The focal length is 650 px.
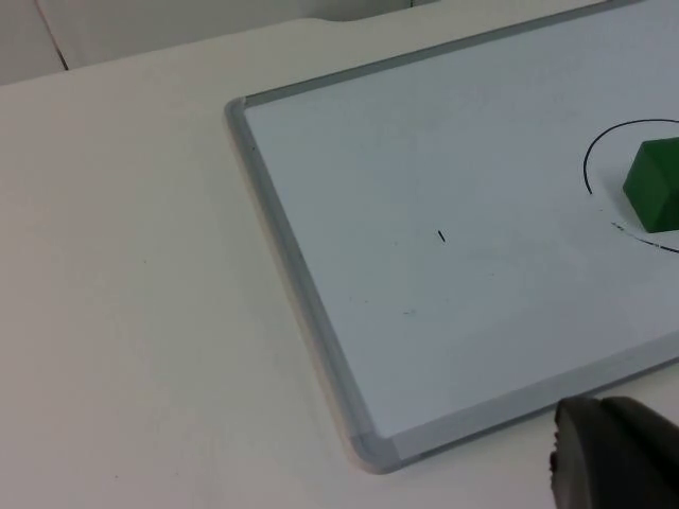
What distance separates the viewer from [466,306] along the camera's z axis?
46.7 cm

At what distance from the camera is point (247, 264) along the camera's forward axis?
0.51 metres

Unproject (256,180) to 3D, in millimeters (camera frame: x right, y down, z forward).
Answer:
(-76, -74, 567)

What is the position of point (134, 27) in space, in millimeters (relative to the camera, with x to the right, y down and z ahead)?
(-219, -250, 685)

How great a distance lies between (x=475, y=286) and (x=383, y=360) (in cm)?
9.2

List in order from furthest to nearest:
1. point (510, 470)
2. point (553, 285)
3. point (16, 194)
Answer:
point (16, 194) > point (553, 285) > point (510, 470)

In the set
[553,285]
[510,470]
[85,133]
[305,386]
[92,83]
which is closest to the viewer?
[510,470]

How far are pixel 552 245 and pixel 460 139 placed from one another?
0.460ft

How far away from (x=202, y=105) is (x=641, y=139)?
0.41 metres

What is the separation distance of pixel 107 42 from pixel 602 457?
0.71 meters

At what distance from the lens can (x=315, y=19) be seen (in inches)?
28.94

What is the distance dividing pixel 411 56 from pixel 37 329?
0.43 metres

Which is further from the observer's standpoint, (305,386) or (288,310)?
(288,310)

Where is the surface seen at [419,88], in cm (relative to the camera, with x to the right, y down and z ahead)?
(7.4, -17.2, 63.3)

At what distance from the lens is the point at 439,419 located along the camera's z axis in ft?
1.35

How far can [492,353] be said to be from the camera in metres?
0.44

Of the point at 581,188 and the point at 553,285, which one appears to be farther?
the point at 581,188

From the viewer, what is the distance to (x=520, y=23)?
2.282ft

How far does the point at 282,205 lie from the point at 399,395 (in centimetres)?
20.1

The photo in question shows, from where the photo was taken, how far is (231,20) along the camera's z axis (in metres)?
0.72

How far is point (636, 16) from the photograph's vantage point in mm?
691

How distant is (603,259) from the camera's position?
19.14 inches

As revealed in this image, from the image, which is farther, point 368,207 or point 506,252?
point 368,207
